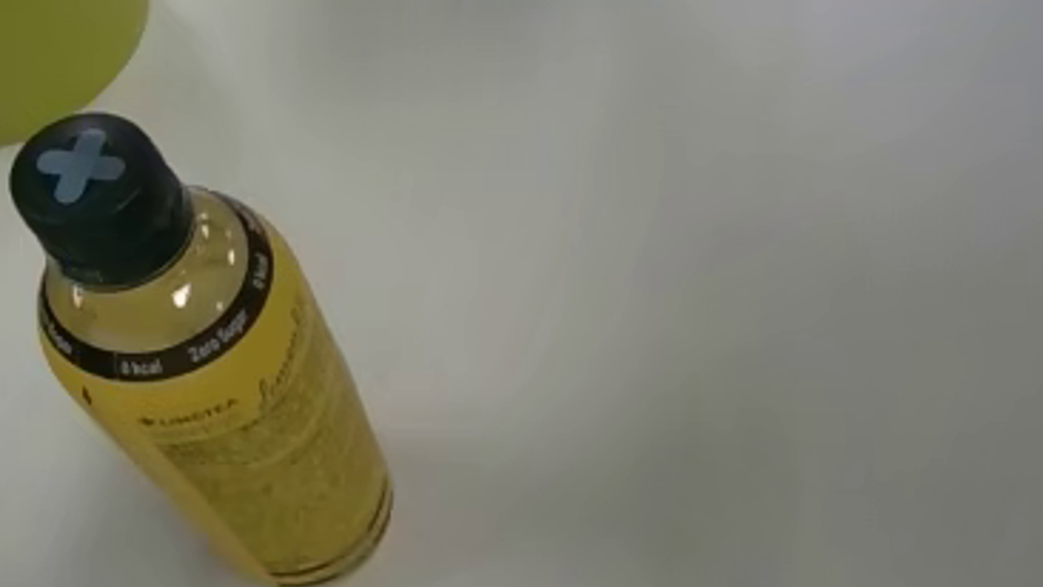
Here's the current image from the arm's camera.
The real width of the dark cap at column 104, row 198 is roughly 3 centimeters.
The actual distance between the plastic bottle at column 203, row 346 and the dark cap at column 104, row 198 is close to 4 centimeters.
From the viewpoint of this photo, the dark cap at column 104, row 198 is 22 centimeters away.
